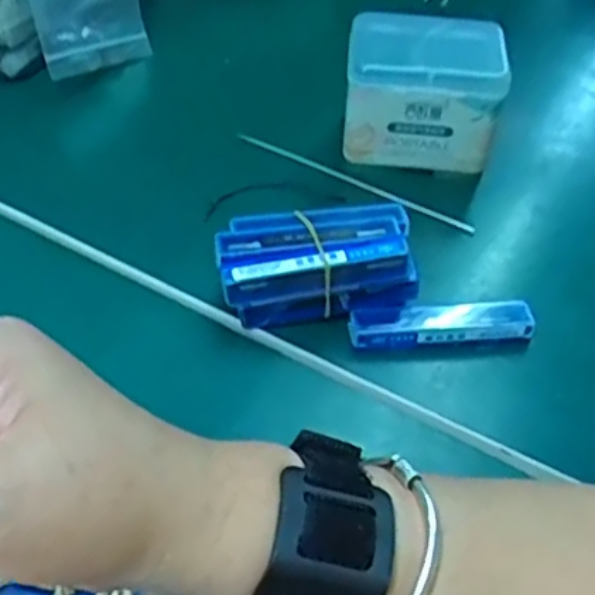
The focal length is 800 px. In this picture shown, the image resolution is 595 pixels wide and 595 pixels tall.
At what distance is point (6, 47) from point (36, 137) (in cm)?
6.2

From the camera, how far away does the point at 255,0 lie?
691 mm

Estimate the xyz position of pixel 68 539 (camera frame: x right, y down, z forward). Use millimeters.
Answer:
(-55, 58, 190)

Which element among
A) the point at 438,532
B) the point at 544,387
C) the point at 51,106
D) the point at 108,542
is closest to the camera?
the point at 108,542

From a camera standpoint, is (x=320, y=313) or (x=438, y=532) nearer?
(x=438, y=532)

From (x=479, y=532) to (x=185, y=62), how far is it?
1.732 ft

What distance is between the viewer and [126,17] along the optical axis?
0.558 meters

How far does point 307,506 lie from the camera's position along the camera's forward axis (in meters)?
0.220

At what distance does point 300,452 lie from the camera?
24.3cm

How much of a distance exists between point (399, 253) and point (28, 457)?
228 millimetres

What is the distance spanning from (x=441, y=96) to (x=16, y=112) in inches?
11.56

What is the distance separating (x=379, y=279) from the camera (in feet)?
1.291

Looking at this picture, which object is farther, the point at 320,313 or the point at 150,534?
the point at 320,313

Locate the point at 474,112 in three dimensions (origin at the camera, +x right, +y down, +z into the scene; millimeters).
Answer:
(100, -105, 460)

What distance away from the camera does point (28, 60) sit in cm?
53.1

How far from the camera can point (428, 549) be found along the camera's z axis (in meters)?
0.227

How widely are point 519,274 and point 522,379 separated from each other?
0.207ft

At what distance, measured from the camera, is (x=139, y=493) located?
200 millimetres

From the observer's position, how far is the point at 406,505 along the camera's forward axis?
0.772ft

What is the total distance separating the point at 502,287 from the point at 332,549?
0.236 m

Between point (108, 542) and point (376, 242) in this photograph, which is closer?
point (108, 542)

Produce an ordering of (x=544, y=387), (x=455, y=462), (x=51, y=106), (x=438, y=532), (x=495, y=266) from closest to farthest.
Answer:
(x=438, y=532), (x=455, y=462), (x=544, y=387), (x=495, y=266), (x=51, y=106)

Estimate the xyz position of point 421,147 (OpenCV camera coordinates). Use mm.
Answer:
(73, -88, 476)
